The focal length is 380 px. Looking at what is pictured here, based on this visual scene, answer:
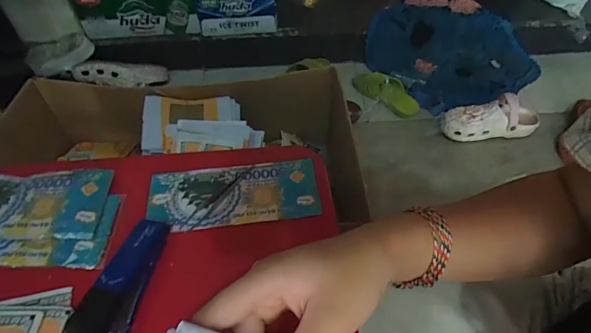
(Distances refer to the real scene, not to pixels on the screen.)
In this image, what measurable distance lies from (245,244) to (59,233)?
0.484 ft

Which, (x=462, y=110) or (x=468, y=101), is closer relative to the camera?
(x=462, y=110)

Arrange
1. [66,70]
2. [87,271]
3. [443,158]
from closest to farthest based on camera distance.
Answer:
[87,271] → [443,158] → [66,70]

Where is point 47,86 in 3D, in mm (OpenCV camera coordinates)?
(-541, -174, 835)

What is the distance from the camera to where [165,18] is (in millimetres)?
1143

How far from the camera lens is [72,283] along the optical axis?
285mm

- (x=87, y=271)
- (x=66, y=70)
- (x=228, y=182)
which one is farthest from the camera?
(x=66, y=70)

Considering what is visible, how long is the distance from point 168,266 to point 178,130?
0.438m

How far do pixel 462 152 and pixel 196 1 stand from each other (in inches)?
33.70

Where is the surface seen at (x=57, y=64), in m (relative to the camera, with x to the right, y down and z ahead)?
(-0.719, -0.308, 1.155)

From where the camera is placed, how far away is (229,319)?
20.4cm

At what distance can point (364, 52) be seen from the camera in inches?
49.44

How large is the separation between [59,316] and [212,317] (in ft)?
0.441

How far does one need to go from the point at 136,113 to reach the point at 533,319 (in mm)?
803

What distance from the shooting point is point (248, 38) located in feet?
3.935

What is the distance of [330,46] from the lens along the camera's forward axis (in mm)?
1228

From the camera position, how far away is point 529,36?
1.178m

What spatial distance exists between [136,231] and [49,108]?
2.555 ft

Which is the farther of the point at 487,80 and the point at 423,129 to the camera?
the point at 487,80

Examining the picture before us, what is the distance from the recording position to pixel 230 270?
0.282m

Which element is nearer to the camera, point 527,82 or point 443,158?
point 443,158

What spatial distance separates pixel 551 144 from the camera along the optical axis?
3.615 feet

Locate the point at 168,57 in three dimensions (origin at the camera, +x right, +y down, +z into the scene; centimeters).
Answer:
(-41.6, -35.6, 125.5)
